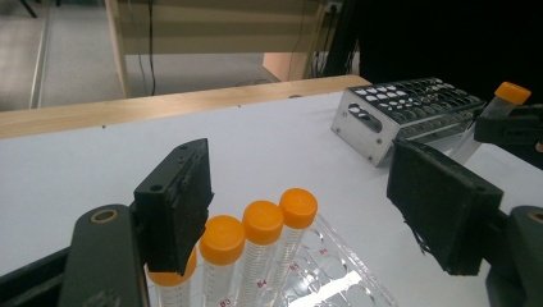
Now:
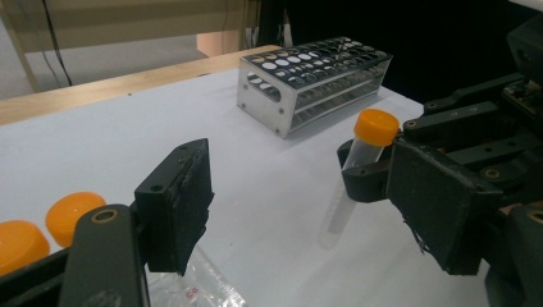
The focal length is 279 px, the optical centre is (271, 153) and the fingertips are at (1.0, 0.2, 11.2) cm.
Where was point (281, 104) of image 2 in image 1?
[380, 135]
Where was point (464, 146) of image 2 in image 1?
out of view
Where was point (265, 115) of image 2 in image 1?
[360, 142]
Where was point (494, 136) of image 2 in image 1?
out of view
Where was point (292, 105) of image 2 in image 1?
[392, 138]
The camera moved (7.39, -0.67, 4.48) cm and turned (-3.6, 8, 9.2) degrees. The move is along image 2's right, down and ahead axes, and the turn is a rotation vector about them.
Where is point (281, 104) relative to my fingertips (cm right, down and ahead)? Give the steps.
Match in image 1: (380, 135)
Lens distortion: small
Without the rotation = (380, 135) rotated by (3.6, -8, -9.2) degrees = (333, 105)
Shift in x = 333 - 281 = 52 px
Pixels from centre = 333 - 271 = 62 px
Depth = (focal length * move right - pixels from centre * move ahead) / shift = (279 * 7.39 - 62 * 4.48) / 52 = (2061.81 - 277.76) / 52 = 1784.05 / 52 = 34.3 cm
Right of the camera = (x - centre x) * depth / focal length = (281 - 271) * 34.3 / 279 = 1.2 cm
Down from the camera = (y - centre y) * depth / focal length = (104 - 153) * 34.3 / 279 = -6.0 cm
From the fingertips = (right, down, depth) - fingertips = (1.2, -6.0, 34.3) - (1.0, 0.2, 11.2) = (0.2, -6.2, 23.1) cm
Between the fingers? no
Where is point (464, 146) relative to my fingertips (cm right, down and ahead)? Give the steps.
Match in image 1: out of view, so can't triangulate
Estimated depth ≈ 16.6 cm
Right of the camera = (x - centre x) * depth / focal length = (464 - 271) * 16.6 / 279 = 11.5 cm
Down from the camera = (y - centre y) * depth / focal length = (146 - 153) * 16.6 / 279 = -0.4 cm
From the fingertips = (right, down, depth) - fingertips = (11.5, -0.4, 16.6) - (1.0, 0.2, 11.2) = (10.5, -0.6, 5.4) cm
Between the fingers? no
